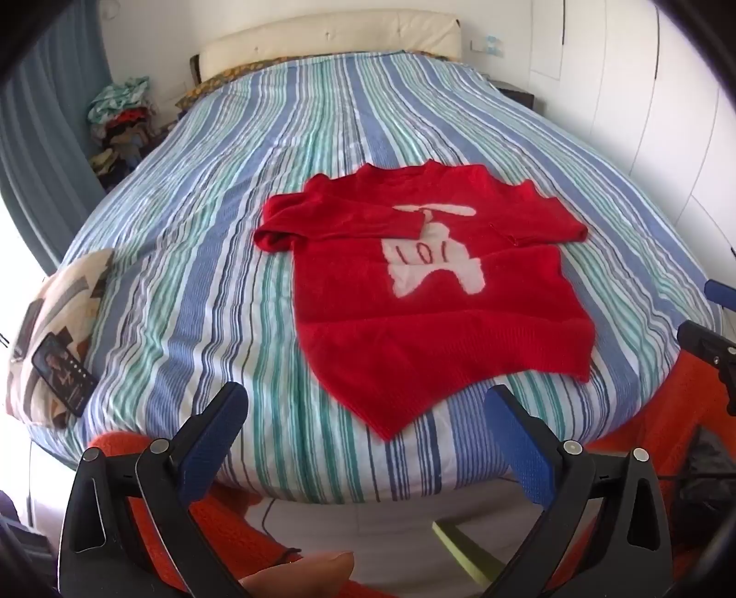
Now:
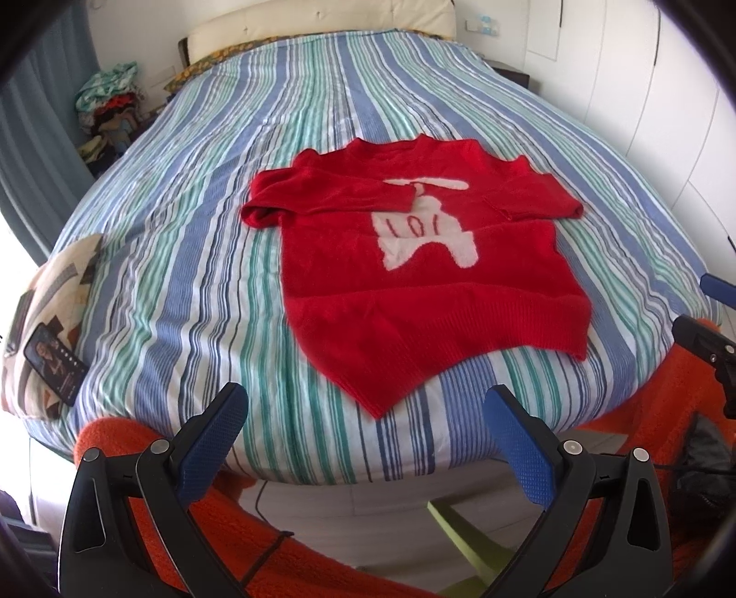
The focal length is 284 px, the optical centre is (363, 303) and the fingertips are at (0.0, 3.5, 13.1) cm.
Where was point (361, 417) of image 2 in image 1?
[371, 440]
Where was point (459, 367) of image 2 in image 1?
[466, 391]
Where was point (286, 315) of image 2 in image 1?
[298, 340]
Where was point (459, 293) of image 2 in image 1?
[467, 319]
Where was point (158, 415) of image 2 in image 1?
[169, 432]
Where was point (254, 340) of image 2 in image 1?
[266, 363]
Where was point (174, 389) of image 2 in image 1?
[186, 408]
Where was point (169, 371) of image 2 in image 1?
[182, 390]
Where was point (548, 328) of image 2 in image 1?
[552, 352]
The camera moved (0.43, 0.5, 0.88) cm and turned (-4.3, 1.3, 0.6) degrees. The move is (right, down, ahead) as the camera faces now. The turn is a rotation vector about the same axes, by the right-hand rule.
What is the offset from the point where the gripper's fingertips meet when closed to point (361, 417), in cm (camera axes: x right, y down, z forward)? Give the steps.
Match in image 1: (371, 440)
Lens distortion: small
With the camera's turn undone = (371, 440) rotated by (4.3, -1.3, -0.6) degrees = (366, 414)
Parallax in x = 366 - 361 = 5 px, too small to triangulate
Depth by eye: about 22.1 cm
Right of the camera: about -0.2 cm
Down from the camera: about 9.4 cm
Offset = (right, down, depth) - fingertips = (-0.2, 9.4, 22.1) - (0.0, 3.5, 13.1) = (-0.2, 5.9, 9.0) cm
Between the fingers? no
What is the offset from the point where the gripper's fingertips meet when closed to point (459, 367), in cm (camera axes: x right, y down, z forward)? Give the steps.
Match in image 1: (466, 391)
Lens distortion: small
With the camera's turn undone = (466, 391) rotated by (4.3, -1.3, -0.6) degrees = (458, 367)
Parallax in x = 458 - 459 = -1 px, too small to triangulate
Depth by eye: about 23.9 cm
Right of the camera: about 8.5 cm
Down from the camera: about 5.7 cm
Offset = (right, down, depth) - fingertips = (8.5, 5.7, 23.9) - (0.0, 3.5, 13.1) = (8.5, 2.2, 10.8) cm
Between the fingers? no
